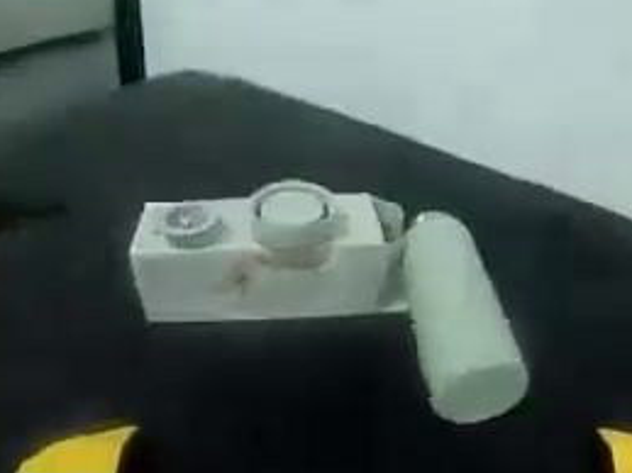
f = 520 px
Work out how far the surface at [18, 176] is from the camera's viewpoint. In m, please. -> That's 0.578 meters.
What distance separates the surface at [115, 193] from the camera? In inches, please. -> 21.4 inches or so.
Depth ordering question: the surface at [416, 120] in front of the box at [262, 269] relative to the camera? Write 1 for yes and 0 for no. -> 0
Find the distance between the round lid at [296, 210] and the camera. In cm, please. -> Maybe 35.1 centimeters.
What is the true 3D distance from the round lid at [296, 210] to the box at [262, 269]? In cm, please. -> Straight line: 4.6 centimeters.
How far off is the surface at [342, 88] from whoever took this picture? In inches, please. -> Depth: 28.3 inches.
